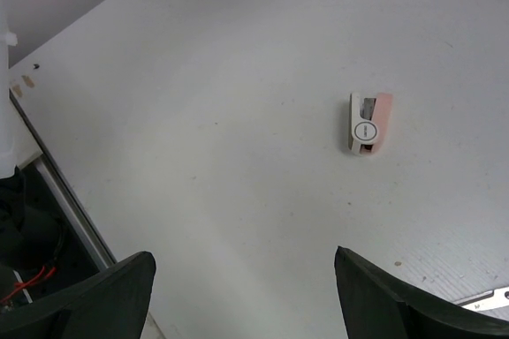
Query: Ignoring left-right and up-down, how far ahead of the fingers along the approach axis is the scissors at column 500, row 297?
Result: about 1.9in
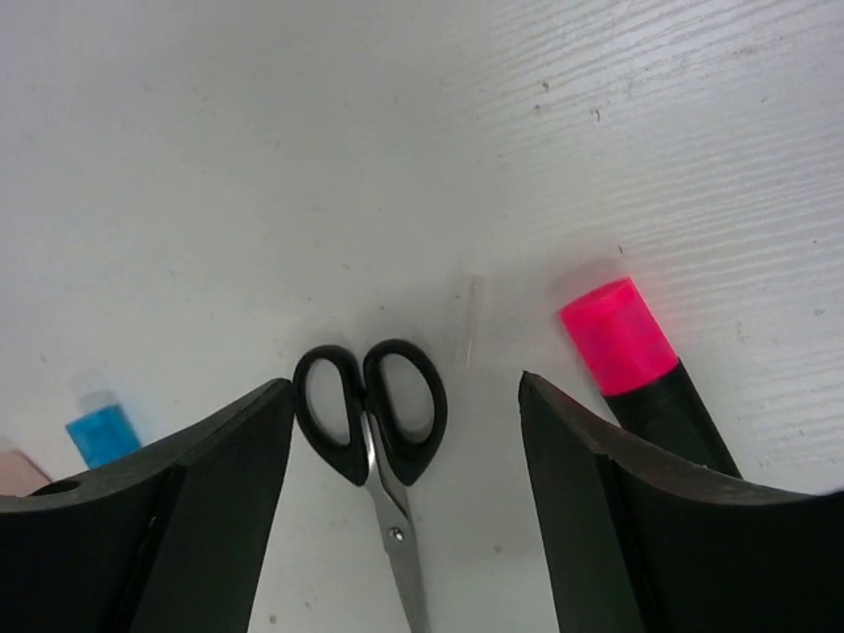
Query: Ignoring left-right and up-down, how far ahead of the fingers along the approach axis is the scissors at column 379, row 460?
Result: about 0.5in
